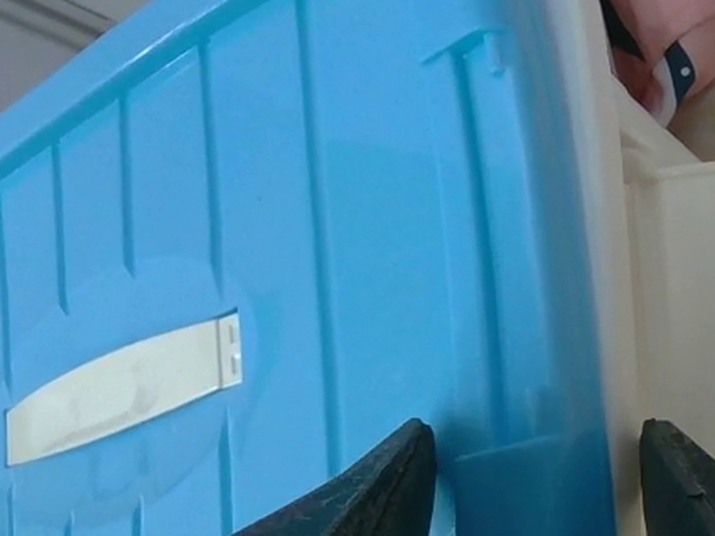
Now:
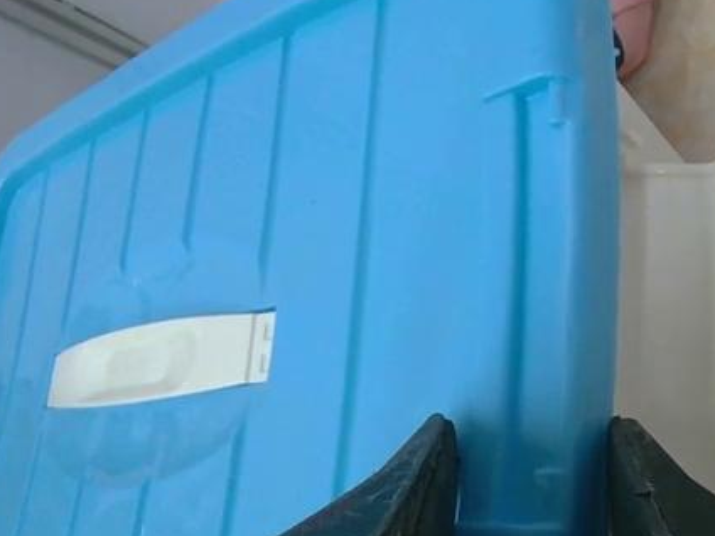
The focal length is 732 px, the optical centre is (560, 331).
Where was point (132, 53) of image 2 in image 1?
hidden
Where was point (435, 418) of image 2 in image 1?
moved
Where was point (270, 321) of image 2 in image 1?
moved
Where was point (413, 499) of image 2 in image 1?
on the gripper
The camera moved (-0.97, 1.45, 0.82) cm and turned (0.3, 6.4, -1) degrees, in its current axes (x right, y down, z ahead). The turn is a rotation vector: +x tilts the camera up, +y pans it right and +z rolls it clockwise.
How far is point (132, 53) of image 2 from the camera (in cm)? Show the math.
In image 1: hidden, so can't triangulate
Depth by eye ≈ 70.0 cm
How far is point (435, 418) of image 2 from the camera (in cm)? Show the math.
In image 1: it moved, so can't triangulate
Depth by eye ≈ 14.0 cm
